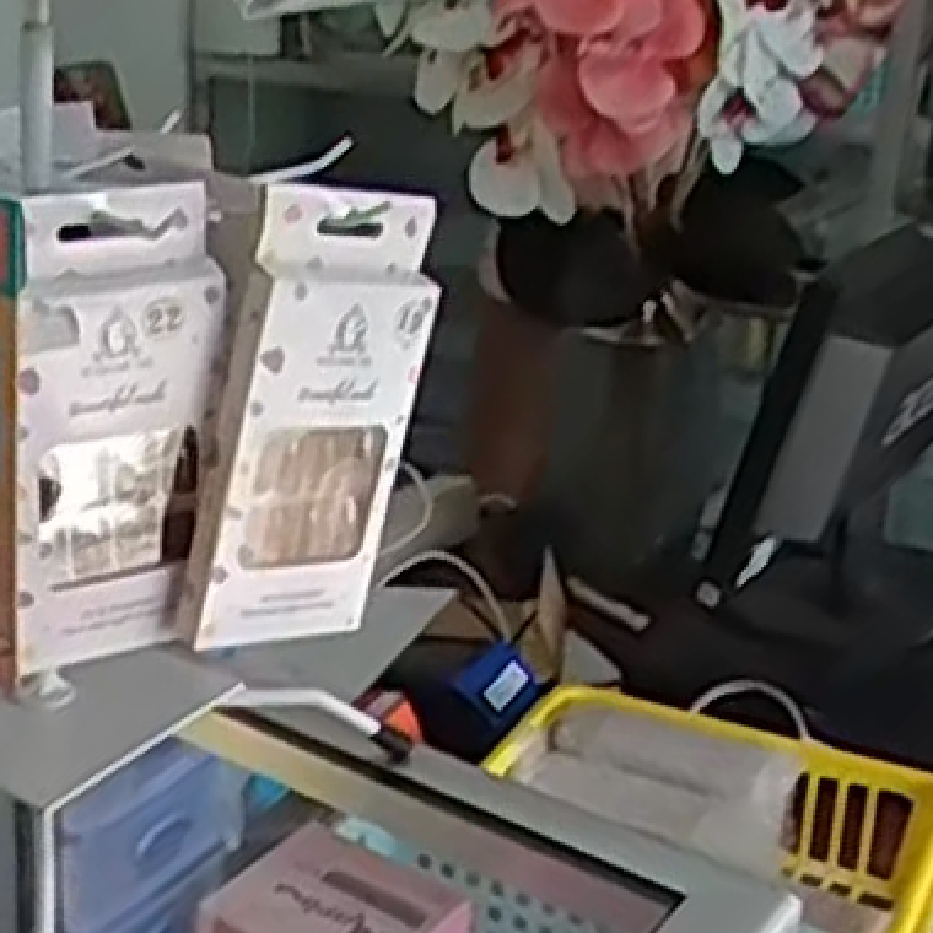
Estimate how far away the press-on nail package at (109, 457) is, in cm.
47.8
